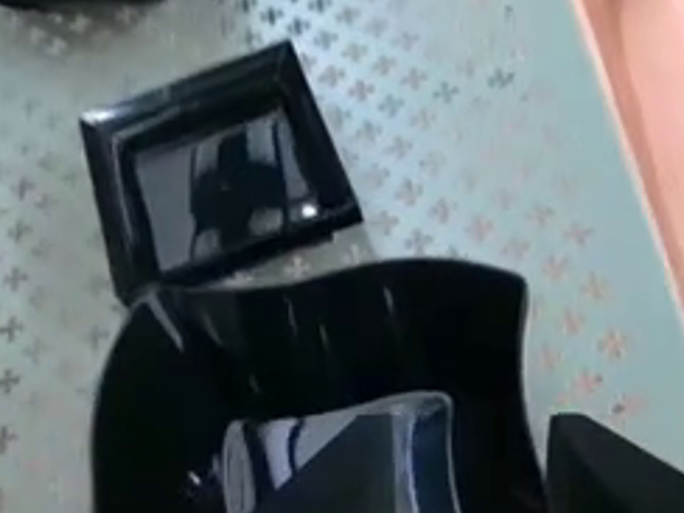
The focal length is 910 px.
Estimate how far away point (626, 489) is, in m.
0.082
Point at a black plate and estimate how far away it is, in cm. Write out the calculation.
Position in the image: (220, 180)
Edges: (102, 213), (327, 132)
Apparent size = sqrt((327 - 102)^2 + (213 - 132)^2) = 239 px
True size ≈ 6.2 cm
Distance = focal length * true size / apparent size = 910 * 6.2 / 239 = 23.6 cm
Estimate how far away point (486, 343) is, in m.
0.186
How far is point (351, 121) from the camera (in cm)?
26.0
